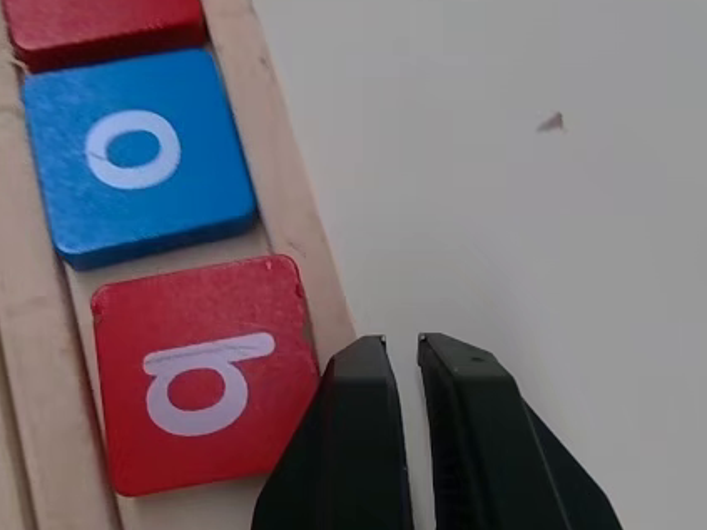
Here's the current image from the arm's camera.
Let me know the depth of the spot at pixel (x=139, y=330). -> 0.097 meters
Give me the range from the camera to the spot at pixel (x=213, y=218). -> 0.112 meters
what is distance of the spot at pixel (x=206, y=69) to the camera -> 0.119 meters
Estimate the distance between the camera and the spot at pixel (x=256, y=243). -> 0.116 meters
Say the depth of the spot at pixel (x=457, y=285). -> 0.122 meters
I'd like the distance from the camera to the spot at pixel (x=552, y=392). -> 0.120 meters
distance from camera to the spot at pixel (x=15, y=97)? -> 0.111 meters
